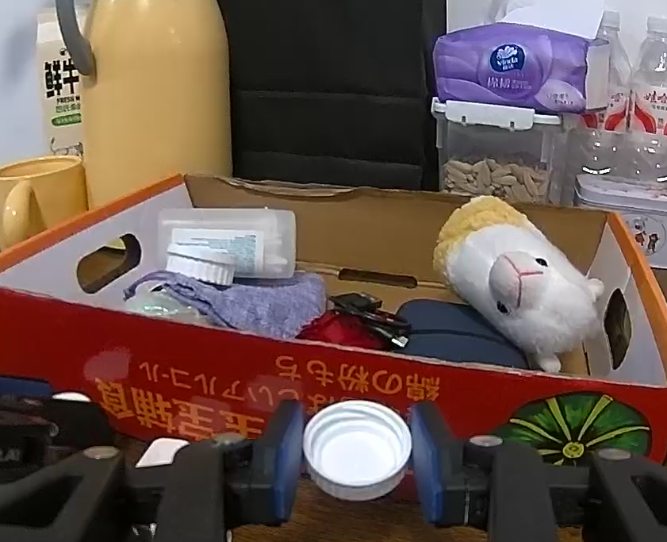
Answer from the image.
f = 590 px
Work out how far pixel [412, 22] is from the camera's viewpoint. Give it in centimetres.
Roughly 48.7 centimetres
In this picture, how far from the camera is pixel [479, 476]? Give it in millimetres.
Roughly 94 millimetres
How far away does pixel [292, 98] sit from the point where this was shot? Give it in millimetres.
Roughly 559 millimetres
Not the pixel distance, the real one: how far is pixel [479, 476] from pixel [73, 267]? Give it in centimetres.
Roughly 30.4 centimetres
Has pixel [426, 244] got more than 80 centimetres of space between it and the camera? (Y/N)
N
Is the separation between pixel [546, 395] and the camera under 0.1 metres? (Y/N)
N
